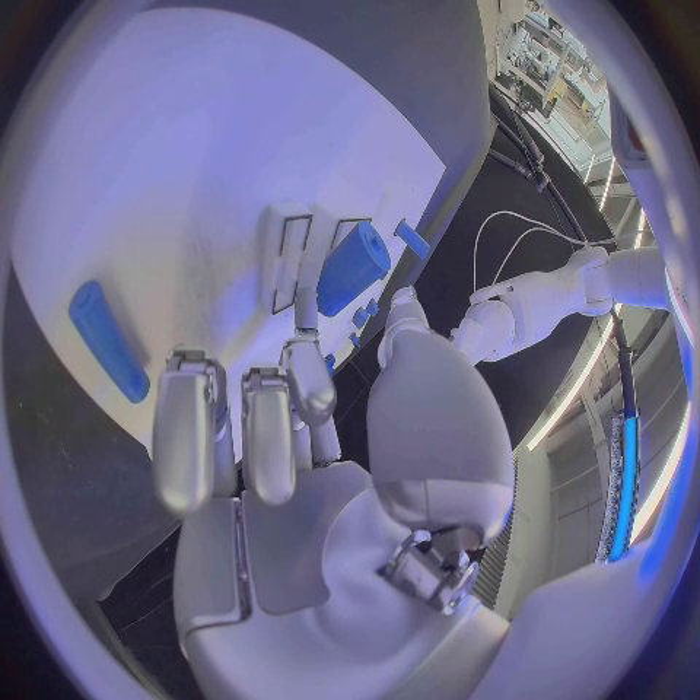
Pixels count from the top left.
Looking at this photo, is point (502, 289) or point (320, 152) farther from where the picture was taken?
Point (502, 289)
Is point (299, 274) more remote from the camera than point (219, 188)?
Yes
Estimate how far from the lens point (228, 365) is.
Approximately 135 mm
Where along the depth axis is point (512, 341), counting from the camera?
Approximately 274 mm
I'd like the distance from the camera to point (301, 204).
Approximately 97 mm
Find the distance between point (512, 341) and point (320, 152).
Approximately 374 mm
